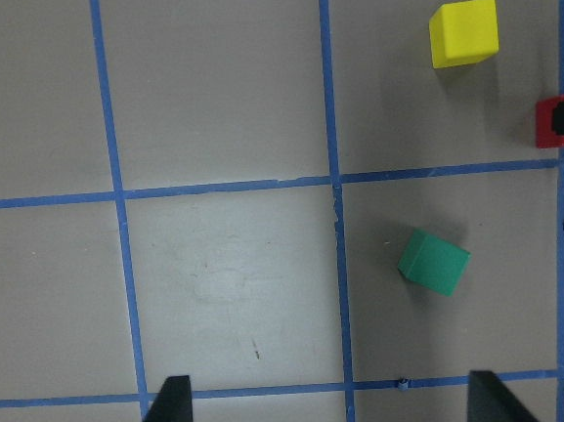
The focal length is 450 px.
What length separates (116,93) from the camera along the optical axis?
495mm

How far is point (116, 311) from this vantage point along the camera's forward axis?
0.524m

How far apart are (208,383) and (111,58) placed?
0.380 m

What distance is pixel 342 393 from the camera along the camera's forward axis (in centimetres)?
52.1

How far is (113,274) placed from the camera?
519 mm

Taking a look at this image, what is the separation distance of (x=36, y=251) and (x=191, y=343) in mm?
205

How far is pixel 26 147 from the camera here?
507mm

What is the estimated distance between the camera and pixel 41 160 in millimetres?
508

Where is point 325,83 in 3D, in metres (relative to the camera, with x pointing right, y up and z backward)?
(0.047, 0.135, -0.483)

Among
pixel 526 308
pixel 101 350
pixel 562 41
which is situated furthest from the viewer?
pixel 101 350

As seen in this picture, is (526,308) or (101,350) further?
(101,350)

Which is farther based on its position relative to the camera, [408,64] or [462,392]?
[462,392]

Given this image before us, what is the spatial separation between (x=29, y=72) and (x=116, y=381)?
36.1 centimetres

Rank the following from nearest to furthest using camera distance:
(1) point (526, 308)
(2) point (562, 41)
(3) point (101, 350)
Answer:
1. (2) point (562, 41)
2. (1) point (526, 308)
3. (3) point (101, 350)

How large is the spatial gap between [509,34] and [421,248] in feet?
0.791

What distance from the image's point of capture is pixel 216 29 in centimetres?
48.2

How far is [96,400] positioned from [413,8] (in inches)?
22.31

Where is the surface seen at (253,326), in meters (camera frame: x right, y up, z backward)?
(-0.032, -0.133, -0.518)

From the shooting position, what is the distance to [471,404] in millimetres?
139

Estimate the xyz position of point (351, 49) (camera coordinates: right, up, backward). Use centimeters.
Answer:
(7.3, 16.9, -47.7)

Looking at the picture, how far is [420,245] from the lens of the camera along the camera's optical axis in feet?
1.466

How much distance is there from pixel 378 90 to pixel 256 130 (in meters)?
0.136

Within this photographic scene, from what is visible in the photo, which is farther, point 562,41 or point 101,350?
point 101,350
